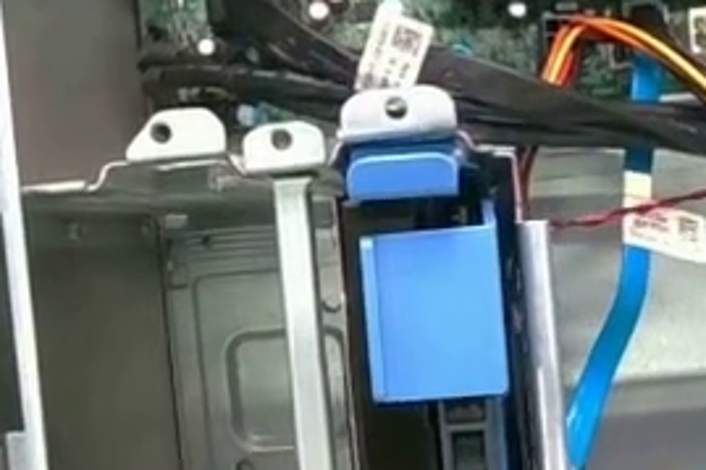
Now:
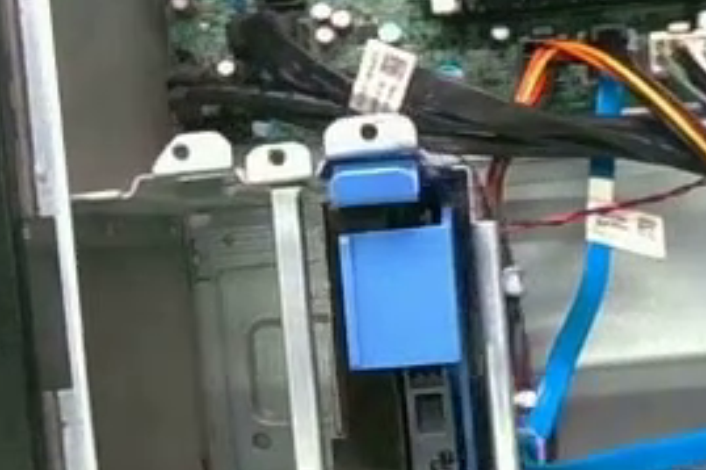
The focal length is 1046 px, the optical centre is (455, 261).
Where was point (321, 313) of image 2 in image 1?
[332, 324]
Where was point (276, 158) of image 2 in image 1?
[281, 142]
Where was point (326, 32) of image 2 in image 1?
[320, 8]
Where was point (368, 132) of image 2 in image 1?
[395, 110]
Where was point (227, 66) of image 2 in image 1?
[207, 45]
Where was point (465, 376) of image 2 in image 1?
[510, 409]
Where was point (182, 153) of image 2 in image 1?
[162, 135]
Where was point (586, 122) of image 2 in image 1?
[623, 108]
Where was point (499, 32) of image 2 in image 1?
[516, 9]
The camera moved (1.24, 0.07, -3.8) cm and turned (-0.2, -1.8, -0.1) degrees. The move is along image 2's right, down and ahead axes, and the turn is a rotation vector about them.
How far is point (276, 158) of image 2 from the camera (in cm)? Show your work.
Match in image 1: (281, 142)
Lens distortion: small
Without the rotation = (281, 142) rotated by (0.2, 1.8, 0.1) degrees = (315, 139)
Parallax in x = 315 - 276 = 39 px
Pixels from centre = 315 - 455 = -140 px
Depth = (focal length * move right - pixels from centre * move ahead) / parallax = (1046 * 1.24 - (-140) * (-3.8)) / 39 = (1297.04 - 532) / 39 = 765.04 / 39 = 19.6 cm
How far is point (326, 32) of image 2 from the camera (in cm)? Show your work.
Match in image 1: (320, 8)
Lens distortion: small
Without the rotation = (320, 8) rotated by (0.2, 1.8, 0.1) degrees = (354, 5)
Parallax in x = 354 - 326 = 28 px
Pixels from centre = 354 - 455 = -101 px
Depth = (focal length * move right - pixels from centre * move ahead) / parallax = (1046 * 1.24 - (-101) * (-3.8)) / 28 = (1297.04 - 383.8) / 28 = 913.24 / 28 = 32.6 cm
